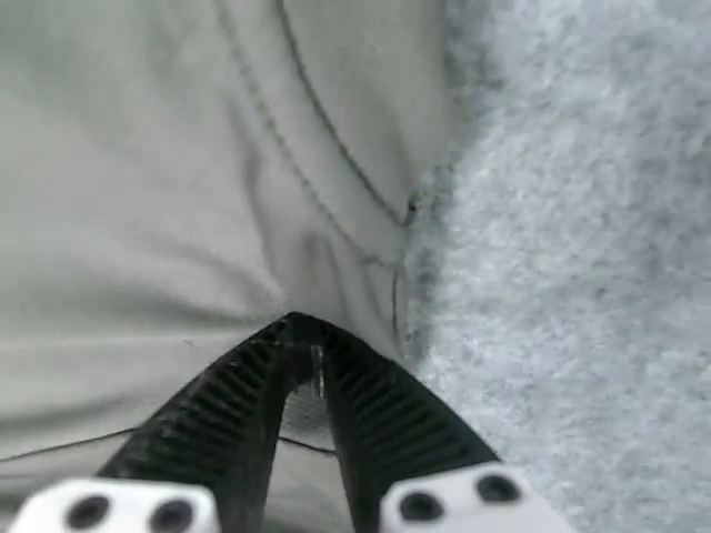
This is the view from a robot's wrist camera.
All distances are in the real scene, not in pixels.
The straight-line distance between the spot at pixel (199, 146) and the spot at pixel (349, 133) is 1.2 inches.
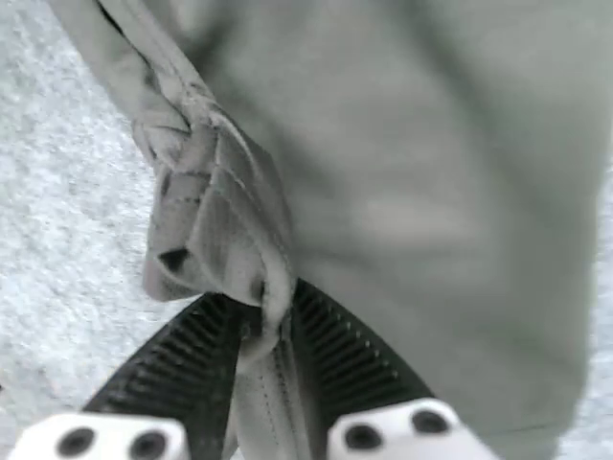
The straight-line distance between the spot at pixel (593, 269) and the spot at pixel (441, 183) is 2.4 inches.
